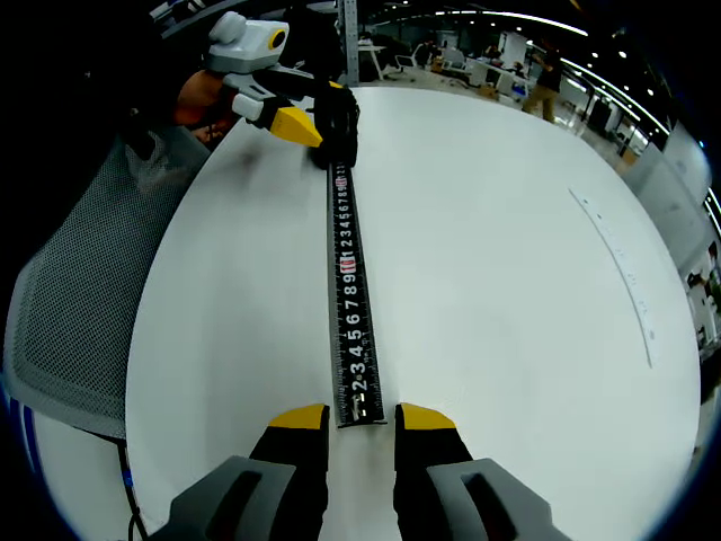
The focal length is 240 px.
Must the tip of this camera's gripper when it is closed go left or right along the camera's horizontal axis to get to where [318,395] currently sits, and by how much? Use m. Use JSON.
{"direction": "left", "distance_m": 0.032}

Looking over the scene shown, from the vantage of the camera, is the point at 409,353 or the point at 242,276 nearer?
the point at 409,353

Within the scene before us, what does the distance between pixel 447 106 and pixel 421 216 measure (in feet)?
1.09

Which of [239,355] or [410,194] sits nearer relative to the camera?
[239,355]

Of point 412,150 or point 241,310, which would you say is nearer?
point 241,310

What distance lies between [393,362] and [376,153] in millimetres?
225

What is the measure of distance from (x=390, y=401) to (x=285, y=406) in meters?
0.07

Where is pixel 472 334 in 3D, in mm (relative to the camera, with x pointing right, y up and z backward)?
(75, -33, -150)

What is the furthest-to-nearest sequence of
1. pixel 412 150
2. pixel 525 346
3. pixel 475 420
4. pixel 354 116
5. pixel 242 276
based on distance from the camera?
pixel 412 150
pixel 354 116
pixel 242 276
pixel 525 346
pixel 475 420

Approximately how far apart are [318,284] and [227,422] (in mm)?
120

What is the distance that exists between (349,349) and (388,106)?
0.40 metres

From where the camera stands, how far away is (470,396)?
131 millimetres

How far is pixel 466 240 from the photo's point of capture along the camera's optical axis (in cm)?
18.6

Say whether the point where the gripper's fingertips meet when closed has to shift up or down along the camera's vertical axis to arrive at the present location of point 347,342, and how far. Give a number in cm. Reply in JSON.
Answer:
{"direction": "up", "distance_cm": 3.3}

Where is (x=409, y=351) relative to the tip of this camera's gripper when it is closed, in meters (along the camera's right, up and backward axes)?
(0.025, 0.021, -0.021)

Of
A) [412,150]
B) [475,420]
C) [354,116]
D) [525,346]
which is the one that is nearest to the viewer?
[475,420]

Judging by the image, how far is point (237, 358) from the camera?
144 mm

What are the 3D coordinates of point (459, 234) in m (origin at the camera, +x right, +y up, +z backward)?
(0.082, 0.044, -0.188)

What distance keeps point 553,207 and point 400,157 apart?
7.89 inches

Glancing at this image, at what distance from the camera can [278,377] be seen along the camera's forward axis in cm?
13.9

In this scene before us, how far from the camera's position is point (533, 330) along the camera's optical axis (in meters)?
0.15

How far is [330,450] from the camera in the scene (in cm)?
11.8

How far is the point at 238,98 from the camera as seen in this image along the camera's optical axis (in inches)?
5.42

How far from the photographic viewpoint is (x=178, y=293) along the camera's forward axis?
0.549ft

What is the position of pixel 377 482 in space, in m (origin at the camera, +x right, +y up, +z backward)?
(0.009, -0.117, -0.107)

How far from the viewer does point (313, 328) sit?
154mm

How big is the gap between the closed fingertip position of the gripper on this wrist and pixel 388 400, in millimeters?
15
